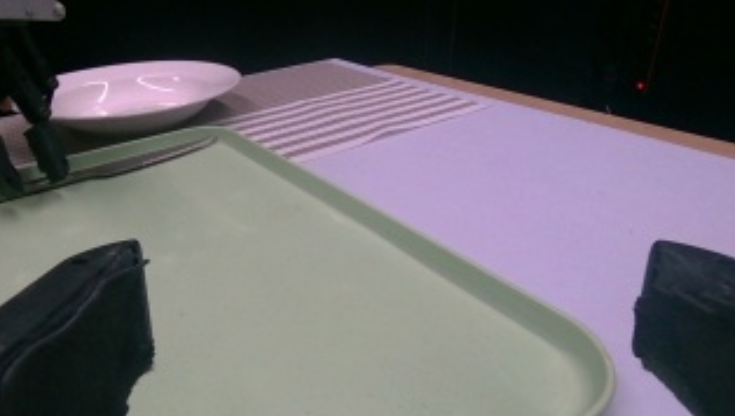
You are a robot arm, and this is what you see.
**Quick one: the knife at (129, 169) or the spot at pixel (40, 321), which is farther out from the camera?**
the knife at (129, 169)

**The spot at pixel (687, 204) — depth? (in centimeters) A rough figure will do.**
around 33 cm

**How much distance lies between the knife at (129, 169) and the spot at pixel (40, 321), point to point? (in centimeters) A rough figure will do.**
around 35 cm

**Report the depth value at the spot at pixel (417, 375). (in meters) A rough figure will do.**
around 0.20 m

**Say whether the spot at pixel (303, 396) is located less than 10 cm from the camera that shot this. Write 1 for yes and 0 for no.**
0

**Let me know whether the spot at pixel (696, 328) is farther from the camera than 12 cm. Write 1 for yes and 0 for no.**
0

